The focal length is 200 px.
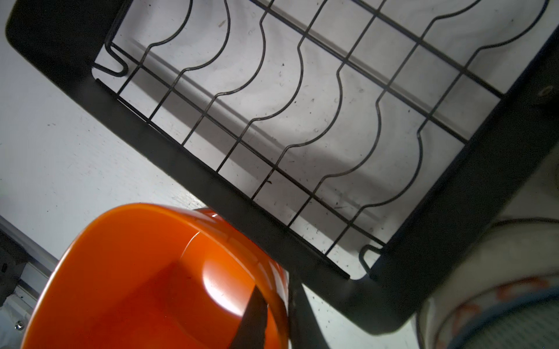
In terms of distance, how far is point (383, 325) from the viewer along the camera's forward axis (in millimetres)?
113

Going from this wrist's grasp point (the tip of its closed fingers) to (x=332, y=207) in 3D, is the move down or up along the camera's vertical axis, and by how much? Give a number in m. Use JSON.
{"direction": "up", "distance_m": 0.021}

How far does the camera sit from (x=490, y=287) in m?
0.089

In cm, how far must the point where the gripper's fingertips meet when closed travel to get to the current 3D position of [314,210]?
8.7

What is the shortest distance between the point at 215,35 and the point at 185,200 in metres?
0.143

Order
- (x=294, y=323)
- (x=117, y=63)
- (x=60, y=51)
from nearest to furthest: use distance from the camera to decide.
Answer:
(x=294, y=323) → (x=60, y=51) → (x=117, y=63)

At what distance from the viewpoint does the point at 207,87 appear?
6.87 inches

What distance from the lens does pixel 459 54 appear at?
0.484ft

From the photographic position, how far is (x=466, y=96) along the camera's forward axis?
149 millimetres

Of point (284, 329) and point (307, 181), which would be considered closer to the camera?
point (284, 329)

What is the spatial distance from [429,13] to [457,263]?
6.51 inches

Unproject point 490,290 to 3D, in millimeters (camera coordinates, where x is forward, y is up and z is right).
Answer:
(88, -50, 96)

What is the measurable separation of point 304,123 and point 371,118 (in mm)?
54

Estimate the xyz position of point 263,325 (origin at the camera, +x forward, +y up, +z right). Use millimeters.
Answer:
(65, -48, -5)

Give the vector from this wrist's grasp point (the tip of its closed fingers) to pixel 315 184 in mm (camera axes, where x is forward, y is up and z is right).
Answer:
(76, 40, 33)

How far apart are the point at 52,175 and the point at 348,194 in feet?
0.999

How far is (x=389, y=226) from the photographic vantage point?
16.7 cm

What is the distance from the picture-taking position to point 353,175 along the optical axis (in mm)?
166

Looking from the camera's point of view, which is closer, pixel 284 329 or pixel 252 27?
pixel 284 329

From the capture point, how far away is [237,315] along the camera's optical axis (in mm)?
136

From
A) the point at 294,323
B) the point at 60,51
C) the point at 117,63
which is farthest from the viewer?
the point at 117,63

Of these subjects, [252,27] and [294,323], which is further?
[252,27]

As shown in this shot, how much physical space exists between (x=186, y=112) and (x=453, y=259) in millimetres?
215

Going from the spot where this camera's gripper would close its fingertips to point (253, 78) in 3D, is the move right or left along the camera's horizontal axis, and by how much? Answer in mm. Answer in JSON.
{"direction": "left", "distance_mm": 21}

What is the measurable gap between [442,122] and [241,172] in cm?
16.7

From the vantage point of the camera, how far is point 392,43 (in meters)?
0.153

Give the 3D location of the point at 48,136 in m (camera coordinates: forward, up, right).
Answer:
(0.207, 0.034, -0.242)
